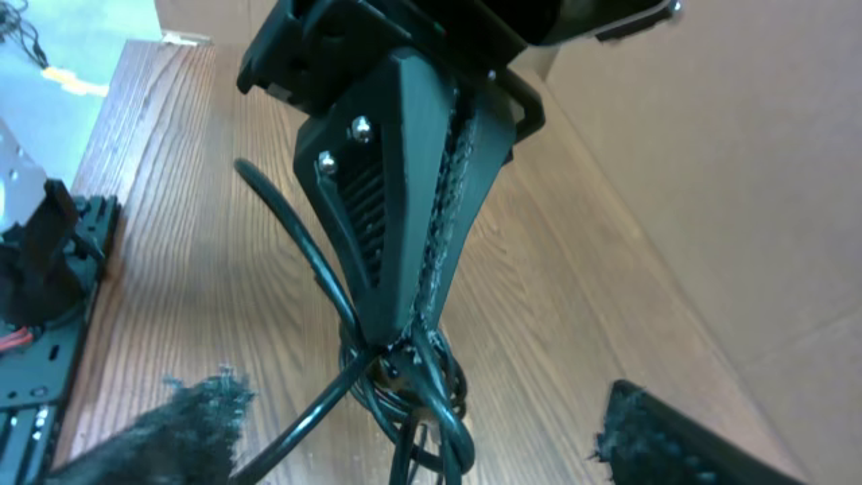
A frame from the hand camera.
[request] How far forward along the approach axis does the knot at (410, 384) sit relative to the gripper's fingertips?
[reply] 2.1 centimeters more.
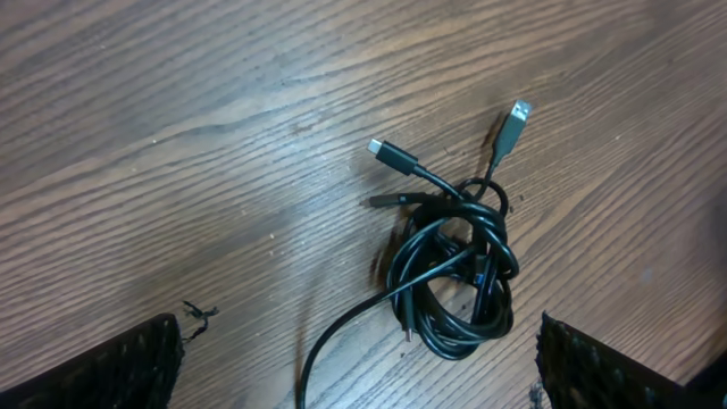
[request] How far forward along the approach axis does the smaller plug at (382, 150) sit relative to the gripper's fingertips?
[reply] 13.0 centimeters more.
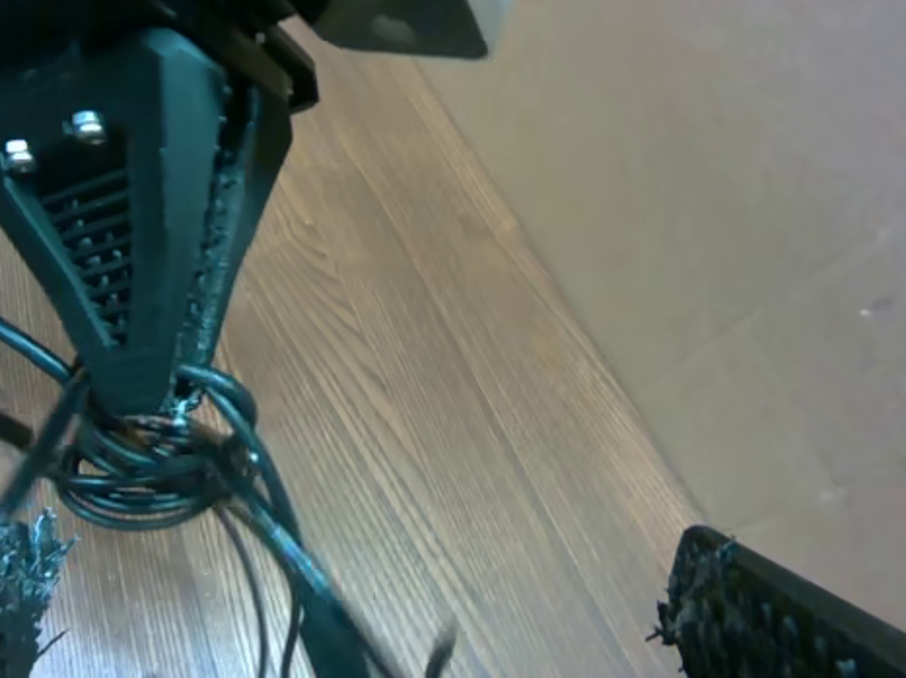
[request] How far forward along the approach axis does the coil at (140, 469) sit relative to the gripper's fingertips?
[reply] 4.6 centimeters more.
